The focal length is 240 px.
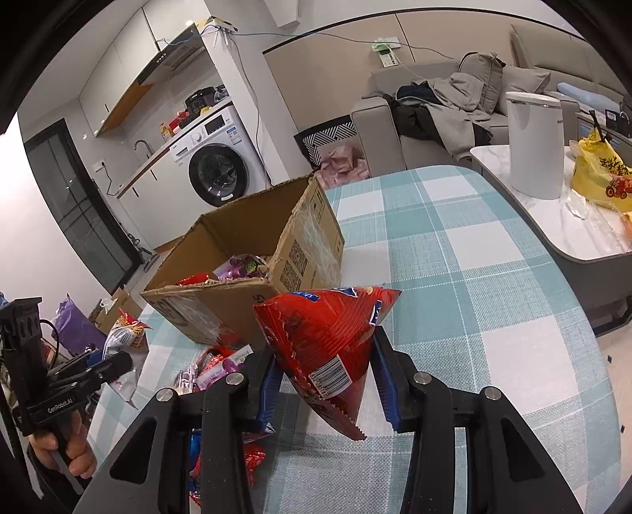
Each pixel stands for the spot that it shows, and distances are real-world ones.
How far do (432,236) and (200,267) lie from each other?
0.993 feet

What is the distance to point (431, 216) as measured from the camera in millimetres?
294

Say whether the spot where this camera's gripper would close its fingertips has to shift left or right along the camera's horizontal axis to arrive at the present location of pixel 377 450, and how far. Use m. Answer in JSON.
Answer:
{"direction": "right", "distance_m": 0.032}

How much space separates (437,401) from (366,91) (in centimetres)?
193.5

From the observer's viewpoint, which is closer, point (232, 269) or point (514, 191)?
point (232, 269)

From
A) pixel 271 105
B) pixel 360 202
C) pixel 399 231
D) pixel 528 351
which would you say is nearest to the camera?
pixel 528 351

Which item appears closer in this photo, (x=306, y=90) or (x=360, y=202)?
(x=360, y=202)

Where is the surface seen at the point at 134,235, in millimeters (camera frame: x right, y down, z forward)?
(-2208, -451, 2085)

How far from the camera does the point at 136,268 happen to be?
6.951 ft

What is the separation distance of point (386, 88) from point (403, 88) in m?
0.219

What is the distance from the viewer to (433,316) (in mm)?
193

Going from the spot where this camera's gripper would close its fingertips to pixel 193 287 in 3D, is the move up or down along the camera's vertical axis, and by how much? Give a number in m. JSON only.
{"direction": "up", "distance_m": 0.027}

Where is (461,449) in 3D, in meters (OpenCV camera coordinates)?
(0.088, 0.114, 0.110)

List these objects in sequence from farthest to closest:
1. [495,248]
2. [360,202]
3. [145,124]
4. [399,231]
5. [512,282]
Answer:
[145,124]
[360,202]
[399,231]
[495,248]
[512,282]

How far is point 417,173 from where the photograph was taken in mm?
399

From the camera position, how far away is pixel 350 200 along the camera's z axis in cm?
40.2

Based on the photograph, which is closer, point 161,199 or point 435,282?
point 435,282

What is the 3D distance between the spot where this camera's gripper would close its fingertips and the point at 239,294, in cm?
6.8

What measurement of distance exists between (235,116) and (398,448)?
64.85 inches

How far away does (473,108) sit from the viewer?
85.0 cm

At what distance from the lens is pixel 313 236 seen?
8.10 inches

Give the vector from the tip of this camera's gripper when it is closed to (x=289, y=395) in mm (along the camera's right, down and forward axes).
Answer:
(-34, 66, 58)

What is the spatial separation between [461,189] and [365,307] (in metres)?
0.319

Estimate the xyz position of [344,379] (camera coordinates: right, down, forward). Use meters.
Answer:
(0.007, 0.042, 0.093)

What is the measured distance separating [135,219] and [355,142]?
2419mm

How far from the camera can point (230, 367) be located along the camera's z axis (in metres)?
0.186

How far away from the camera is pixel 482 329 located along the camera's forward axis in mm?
165
